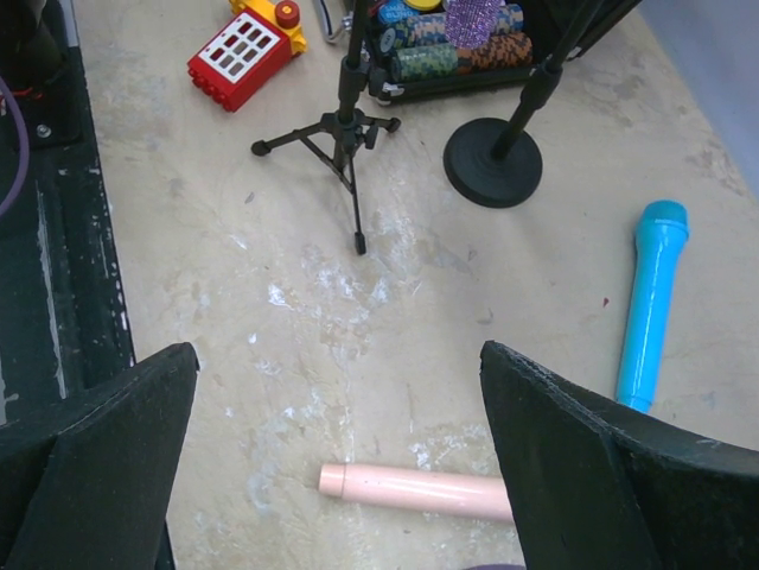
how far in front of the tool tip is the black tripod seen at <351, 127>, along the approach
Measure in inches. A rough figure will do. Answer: Around 13 in.
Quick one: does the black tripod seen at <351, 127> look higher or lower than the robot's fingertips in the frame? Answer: Higher.
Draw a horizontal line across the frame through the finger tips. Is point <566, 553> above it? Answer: No.
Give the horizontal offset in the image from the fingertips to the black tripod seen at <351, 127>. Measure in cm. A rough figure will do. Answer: Right by 1 cm.
